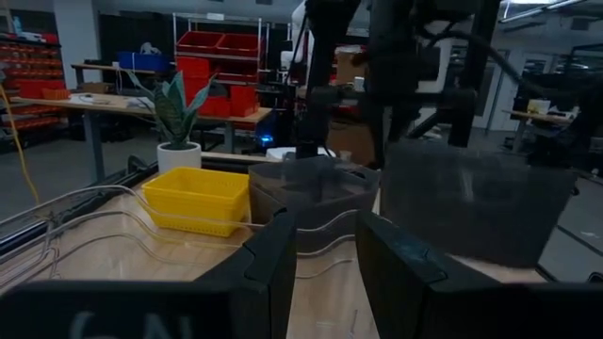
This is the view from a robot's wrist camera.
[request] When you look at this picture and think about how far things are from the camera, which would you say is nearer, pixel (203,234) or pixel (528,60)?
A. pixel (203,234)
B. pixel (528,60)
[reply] A.
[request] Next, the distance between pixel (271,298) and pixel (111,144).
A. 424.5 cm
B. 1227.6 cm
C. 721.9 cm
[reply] A.
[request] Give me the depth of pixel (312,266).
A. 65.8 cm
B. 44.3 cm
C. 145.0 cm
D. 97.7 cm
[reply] B.
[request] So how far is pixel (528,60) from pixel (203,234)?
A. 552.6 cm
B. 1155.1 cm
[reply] A.
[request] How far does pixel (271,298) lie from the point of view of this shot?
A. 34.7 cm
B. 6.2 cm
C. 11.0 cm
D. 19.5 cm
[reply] B.
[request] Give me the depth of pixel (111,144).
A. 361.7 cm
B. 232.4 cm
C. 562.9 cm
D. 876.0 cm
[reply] A.
